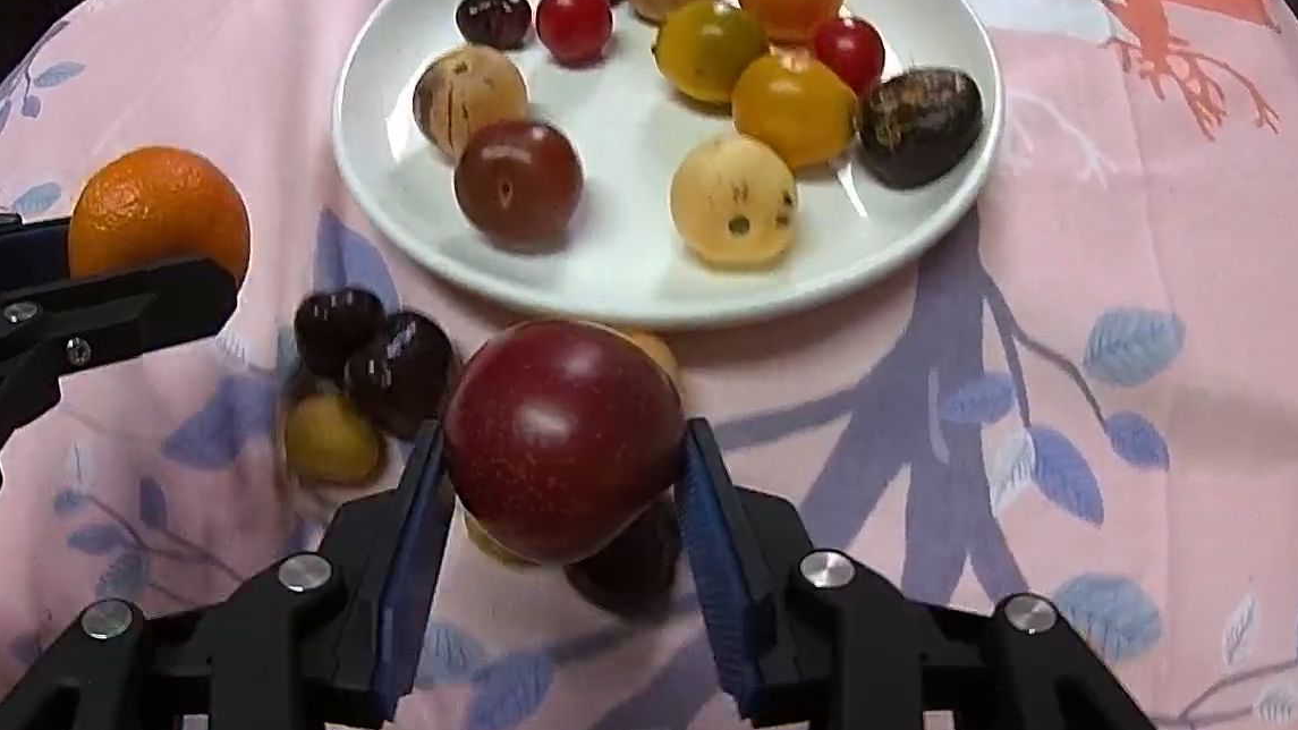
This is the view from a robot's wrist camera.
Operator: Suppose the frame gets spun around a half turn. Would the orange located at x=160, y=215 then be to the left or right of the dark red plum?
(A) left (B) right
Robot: (B) right
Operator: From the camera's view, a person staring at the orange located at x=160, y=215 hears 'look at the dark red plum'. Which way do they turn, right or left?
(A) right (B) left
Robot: (A) right
